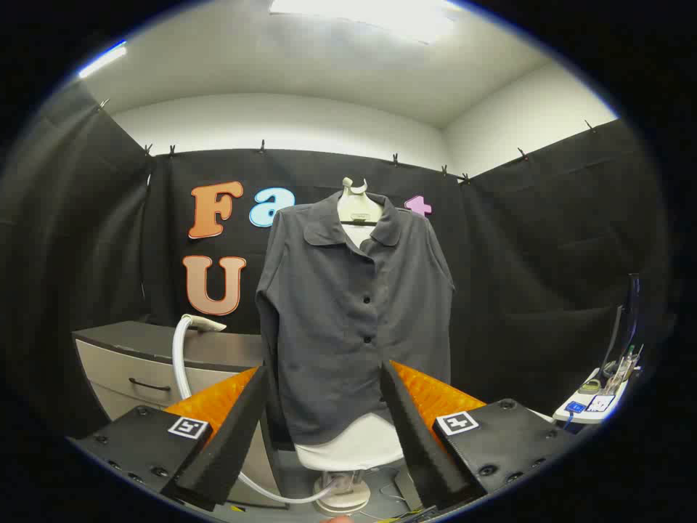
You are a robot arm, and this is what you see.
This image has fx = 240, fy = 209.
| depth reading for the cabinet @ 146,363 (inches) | 13.1 |
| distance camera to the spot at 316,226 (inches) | 21.1 |
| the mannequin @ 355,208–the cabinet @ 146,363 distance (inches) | 26.5 |
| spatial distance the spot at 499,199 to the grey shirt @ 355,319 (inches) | 54.5 |
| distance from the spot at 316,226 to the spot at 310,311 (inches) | 8.6 |
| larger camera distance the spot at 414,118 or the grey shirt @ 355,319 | spot at 414,118 |
